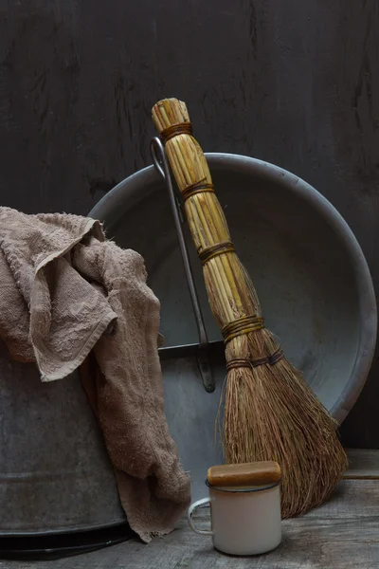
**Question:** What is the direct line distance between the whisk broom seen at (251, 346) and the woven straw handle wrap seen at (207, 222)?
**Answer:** approx. 0.18m

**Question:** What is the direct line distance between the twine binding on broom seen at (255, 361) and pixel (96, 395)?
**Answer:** approx. 0.23m

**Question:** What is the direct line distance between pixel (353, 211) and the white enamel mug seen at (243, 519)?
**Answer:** approx. 0.62m

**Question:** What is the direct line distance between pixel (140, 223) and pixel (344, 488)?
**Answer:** approx. 0.49m

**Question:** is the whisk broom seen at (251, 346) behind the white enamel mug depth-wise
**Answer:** yes

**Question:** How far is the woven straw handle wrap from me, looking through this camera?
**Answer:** approx. 1.57m

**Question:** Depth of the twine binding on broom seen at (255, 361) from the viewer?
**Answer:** approx. 1.50m

